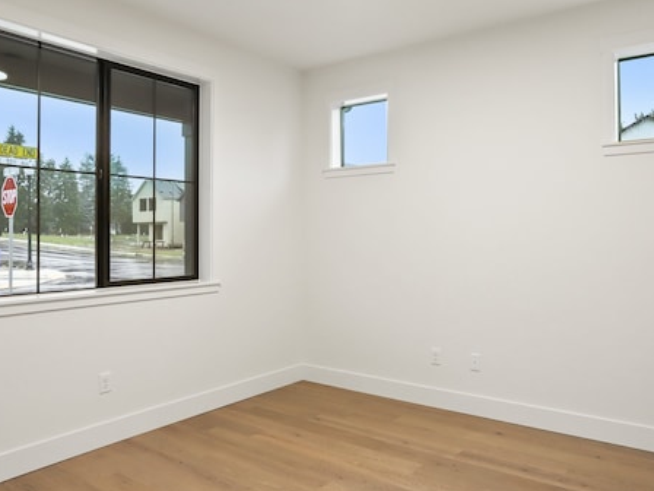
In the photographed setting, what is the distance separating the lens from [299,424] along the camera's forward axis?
149 inches

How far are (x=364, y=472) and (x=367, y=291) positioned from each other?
1748mm

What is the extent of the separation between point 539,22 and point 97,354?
11.8 ft

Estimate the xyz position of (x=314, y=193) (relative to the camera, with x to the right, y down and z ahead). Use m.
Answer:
(-0.10, -0.47, 4.87)

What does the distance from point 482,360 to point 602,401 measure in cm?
82

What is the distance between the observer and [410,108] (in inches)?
166

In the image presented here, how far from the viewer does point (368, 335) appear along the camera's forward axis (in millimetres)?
4534

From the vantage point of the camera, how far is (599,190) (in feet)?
11.0

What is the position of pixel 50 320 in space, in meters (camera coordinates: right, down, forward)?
(-1.57, 0.43, 3.20)

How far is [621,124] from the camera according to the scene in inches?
132

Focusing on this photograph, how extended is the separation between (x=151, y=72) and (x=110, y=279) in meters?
1.45

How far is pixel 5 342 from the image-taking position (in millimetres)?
3004

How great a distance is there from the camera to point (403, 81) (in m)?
4.25

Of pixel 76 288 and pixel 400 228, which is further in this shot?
pixel 400 228

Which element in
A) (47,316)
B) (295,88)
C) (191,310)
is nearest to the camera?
(47,316)

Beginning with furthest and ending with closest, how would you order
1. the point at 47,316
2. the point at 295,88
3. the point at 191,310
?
the point at 295,88 → the point at 191,310 → the point at 47,316

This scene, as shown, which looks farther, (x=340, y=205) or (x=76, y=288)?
(x=340, y=205)

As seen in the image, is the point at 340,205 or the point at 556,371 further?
the point at 340,205

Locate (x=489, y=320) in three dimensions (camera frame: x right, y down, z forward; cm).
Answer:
(117, 54, 386)

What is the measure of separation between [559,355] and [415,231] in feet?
4.49

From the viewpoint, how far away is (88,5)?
332cm

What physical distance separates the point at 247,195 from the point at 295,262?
81 cm

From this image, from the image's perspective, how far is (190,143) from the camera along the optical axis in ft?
13.7
